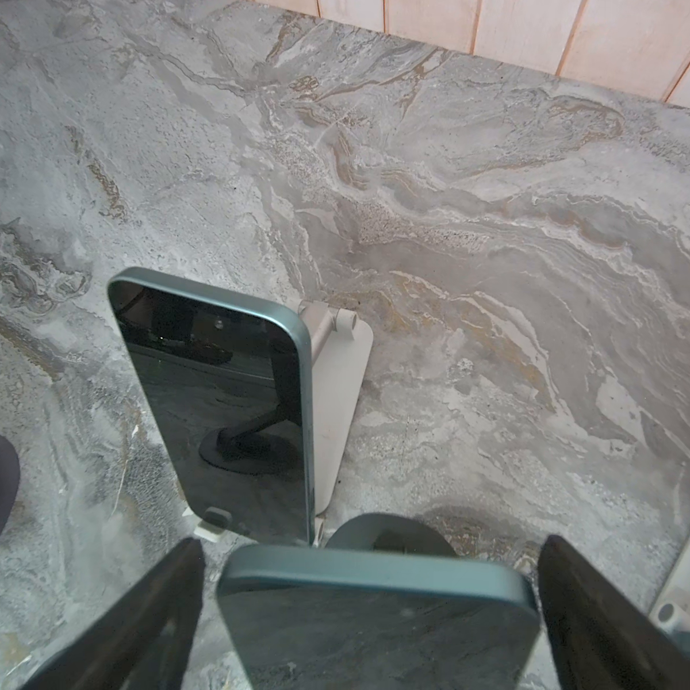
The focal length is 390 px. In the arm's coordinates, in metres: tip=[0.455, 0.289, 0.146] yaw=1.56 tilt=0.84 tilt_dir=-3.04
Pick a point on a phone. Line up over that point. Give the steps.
Phone: pixel (333, 619)
Going straight down, the gripper lands at: (364, 557)
Error right in the picture ≈ -0.006 m
Error up in the picture ≈ -0.011 m
Picture right, in the arm's axes = (cos(yaw), sin(yaw)) = (cos(1.56), sin(1.56)) = (0.011, 1.000)
Picture up, in the arm's axes = (-sin(yaw), cos(yaw)) = (-1.000, 0.011)
Move = error right × picture right + error up × picture up = -0.006 × (0.011, 1.000) + (-0.011) × (-1.000, 0.011) = (0.011, -0.006) m
Goal = tip + move = (0.455, 0.289) + (0.011, -0.006) = (0.466, 0.283) m
Distance to move = √(0.011² + (-0.006)²) = 0.013 m
Lined up already (within 0.02 m)? 0.013 < 0.02, so yes
